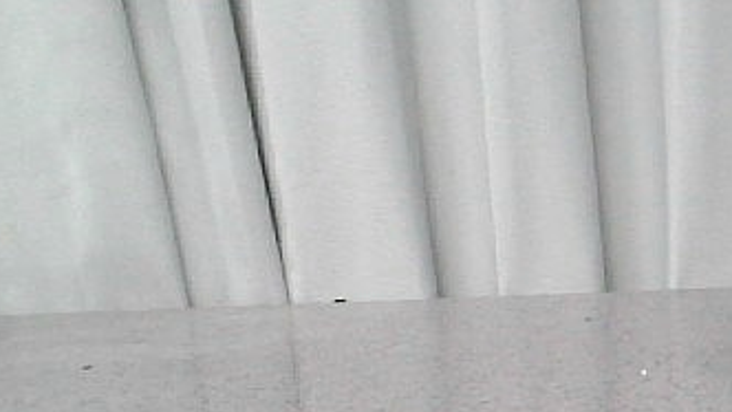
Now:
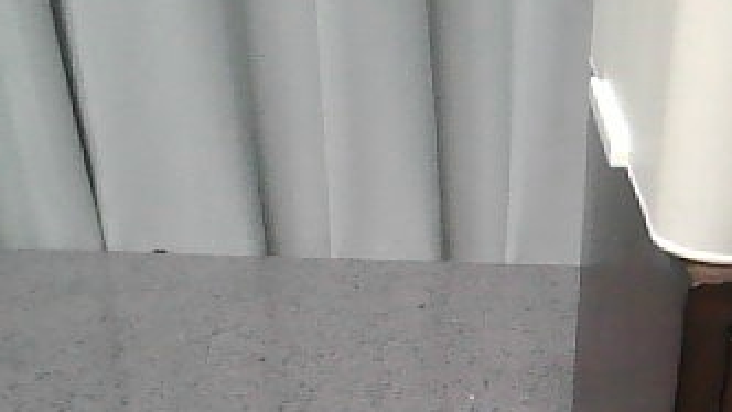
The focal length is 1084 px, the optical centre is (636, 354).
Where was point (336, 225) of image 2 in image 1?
[503, 267]
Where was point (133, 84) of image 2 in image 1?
[315, 134]
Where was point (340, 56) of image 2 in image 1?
[502, 86]
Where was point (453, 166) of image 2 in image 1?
[612, 191]
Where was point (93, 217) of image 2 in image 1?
[279, 273]
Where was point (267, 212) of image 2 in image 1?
[438, 254]
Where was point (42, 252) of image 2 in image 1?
[233, 307]
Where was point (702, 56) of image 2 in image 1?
out of view
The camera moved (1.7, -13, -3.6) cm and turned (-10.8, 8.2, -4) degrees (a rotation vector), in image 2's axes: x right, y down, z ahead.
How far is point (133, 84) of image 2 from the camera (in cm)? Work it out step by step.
Same point in image 1: (315, 134)
Lens distortion: small
With the camera's turn undone = (315, 134) rotated by (10.8, -8.2, 4) degrees = (136, -141)
Shift in y = -141 - 84 = -225 px
Pixels from centre = -141 - 354 = -495 px
Depth = (focal length * move down - pixels from centre * move ahead) / shift = (1084 * (-13) - (-495) * (-3.6)) / (-225) = (-14092 - 1782) / (-225) = -15874 / (-225) = 70.6 cm
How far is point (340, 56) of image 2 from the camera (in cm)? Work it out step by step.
Same point in image 1: (502, 86)
Lens distortion: small
With the camera's turn undone = (502, 86) rotated by (10.8, -8.2, 4) degrees = (354, -172)
Shift in y = -172 - 56 = -228 px
Pixels from centre = -172 - 354 = -526 px
Depth = (focal length * move down - pixels from centre * move ahead) / shift = (1084 * (-13) - (-526) * (-3.6)) / (-228) = (-14092 - 1893.6) / (-228) = -15985.6 / (-228) = 70.1 cm
